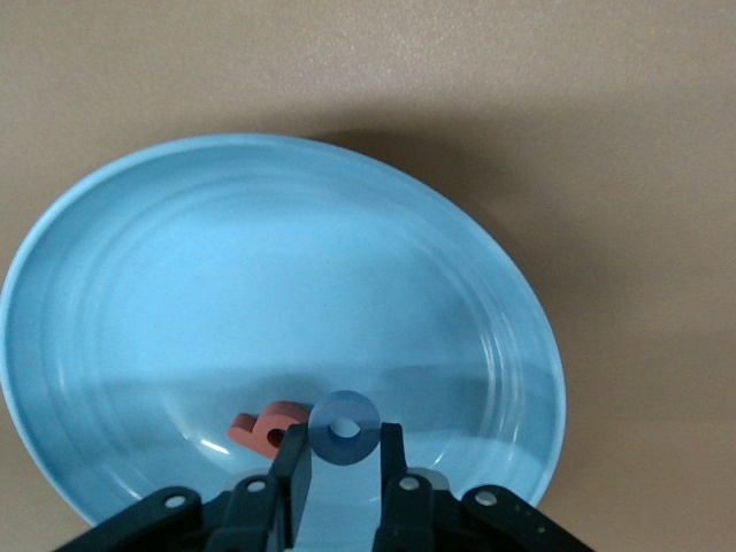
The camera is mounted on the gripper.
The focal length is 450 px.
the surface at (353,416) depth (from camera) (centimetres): 14.9
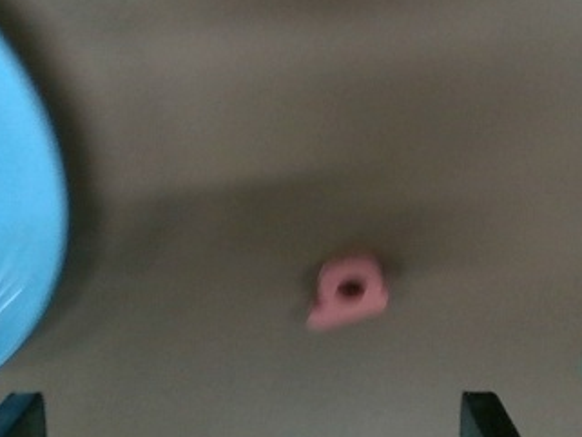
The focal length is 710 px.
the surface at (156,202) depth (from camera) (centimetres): 26.5
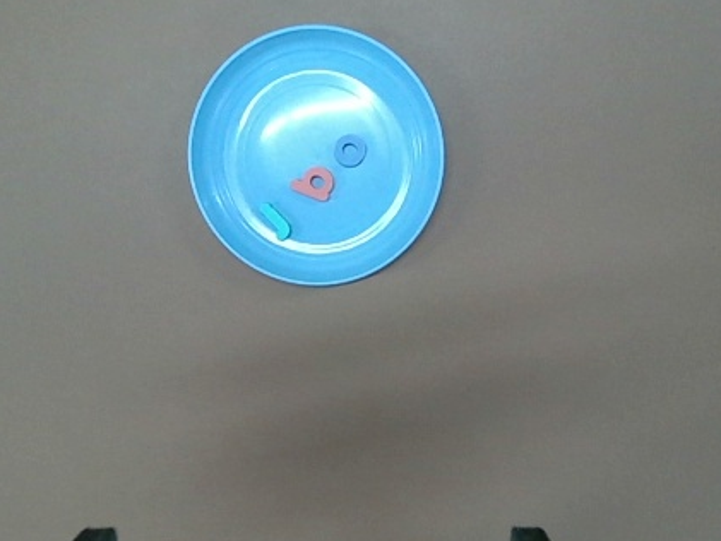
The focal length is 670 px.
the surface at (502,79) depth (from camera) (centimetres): 52.9
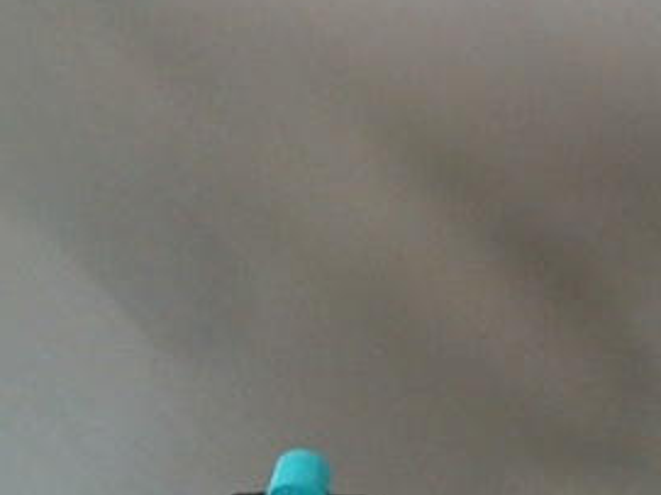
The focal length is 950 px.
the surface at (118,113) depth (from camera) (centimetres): 19.1
